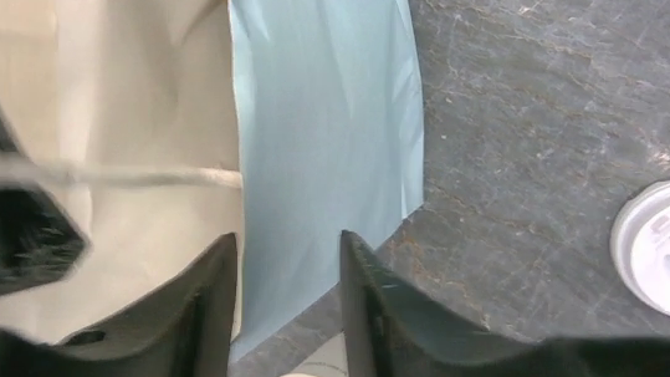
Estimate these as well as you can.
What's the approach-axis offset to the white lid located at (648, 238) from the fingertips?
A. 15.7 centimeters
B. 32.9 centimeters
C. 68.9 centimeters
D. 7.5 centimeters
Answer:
D. 7.5 centimeters
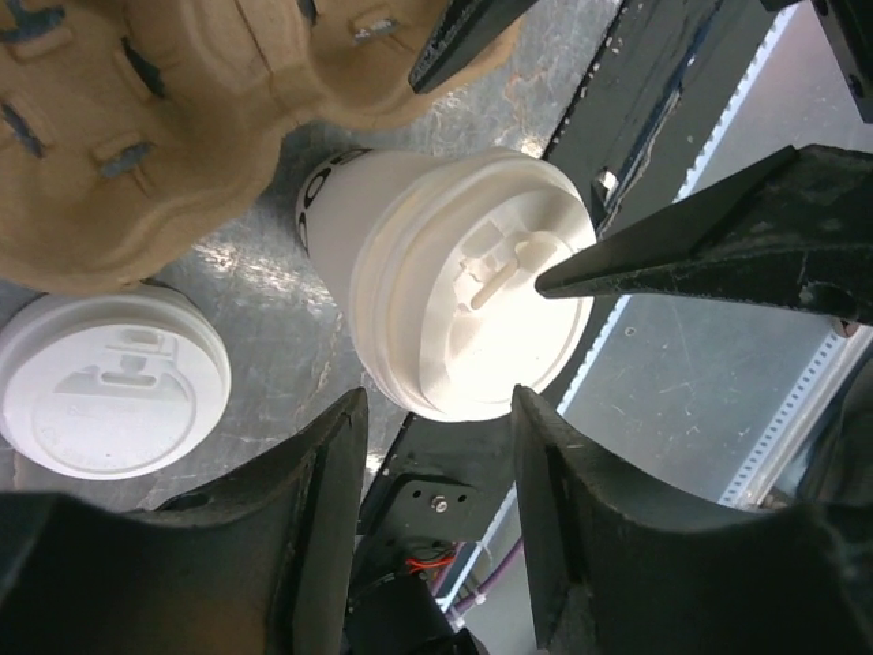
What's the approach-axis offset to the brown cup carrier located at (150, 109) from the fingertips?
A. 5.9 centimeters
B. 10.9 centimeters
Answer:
B. 10.9 centimeters
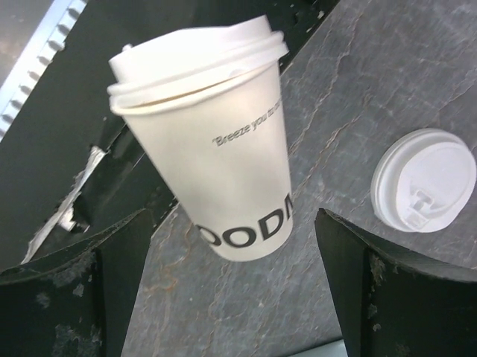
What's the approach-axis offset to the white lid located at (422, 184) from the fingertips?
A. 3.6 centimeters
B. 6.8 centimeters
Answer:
B. 6.8 centimeters
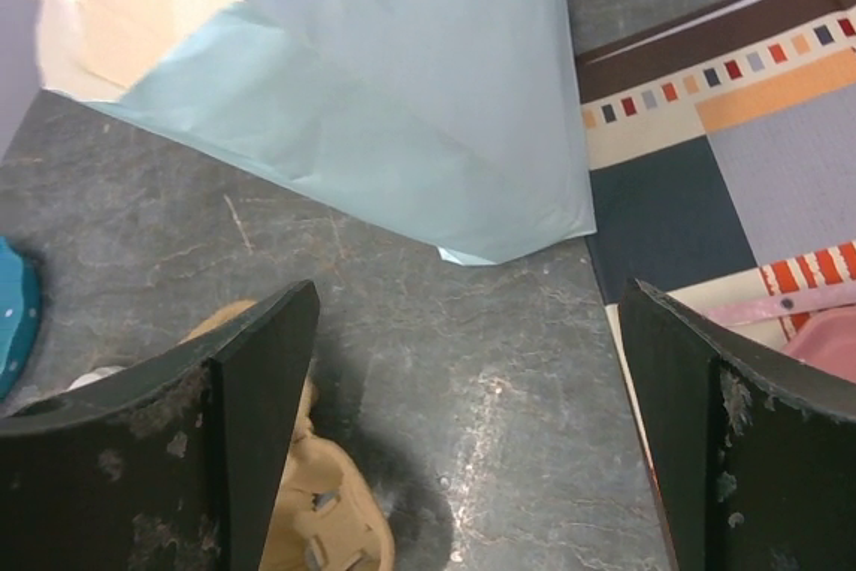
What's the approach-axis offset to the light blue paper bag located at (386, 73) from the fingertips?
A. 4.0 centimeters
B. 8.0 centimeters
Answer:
B. 8.0 centimeters
